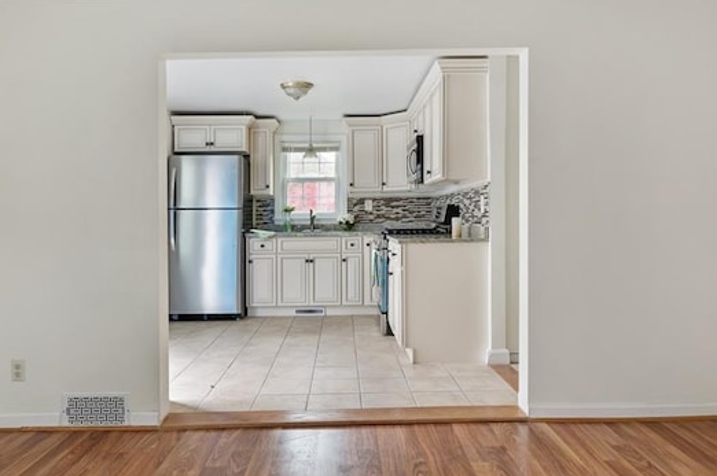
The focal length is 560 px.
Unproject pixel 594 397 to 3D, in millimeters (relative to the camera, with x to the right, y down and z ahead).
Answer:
(1169, 792, 2788)

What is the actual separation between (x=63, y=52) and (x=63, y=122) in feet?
1.11

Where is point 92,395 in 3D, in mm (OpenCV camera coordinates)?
(-1305, 776, 2720)

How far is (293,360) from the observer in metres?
4.07

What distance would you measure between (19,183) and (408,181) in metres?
3.99

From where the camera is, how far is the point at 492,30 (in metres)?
2.75

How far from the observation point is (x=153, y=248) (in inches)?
107

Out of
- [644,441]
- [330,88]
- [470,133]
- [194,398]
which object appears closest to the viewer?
[644,441]

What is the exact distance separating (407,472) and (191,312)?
3.95m

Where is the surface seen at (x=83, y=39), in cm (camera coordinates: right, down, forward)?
(-134, -97, 271)

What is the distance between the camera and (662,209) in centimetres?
278

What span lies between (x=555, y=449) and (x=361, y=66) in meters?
3.10

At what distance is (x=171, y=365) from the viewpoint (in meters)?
3.90

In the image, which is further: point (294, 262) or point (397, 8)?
point (294, 262)

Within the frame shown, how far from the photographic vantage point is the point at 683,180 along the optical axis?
9.13 feet

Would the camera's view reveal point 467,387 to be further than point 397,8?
Yes

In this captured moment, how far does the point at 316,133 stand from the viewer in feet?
21.5

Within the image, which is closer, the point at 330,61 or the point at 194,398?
the point at 194,398

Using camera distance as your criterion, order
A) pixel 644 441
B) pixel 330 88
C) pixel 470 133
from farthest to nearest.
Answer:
pixel 330 88
pixel 470 133
pixel 644 441

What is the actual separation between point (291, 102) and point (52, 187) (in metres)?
3.25

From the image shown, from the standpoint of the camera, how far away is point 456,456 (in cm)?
238

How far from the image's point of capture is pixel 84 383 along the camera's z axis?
2.72 meters

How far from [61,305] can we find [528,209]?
235cm
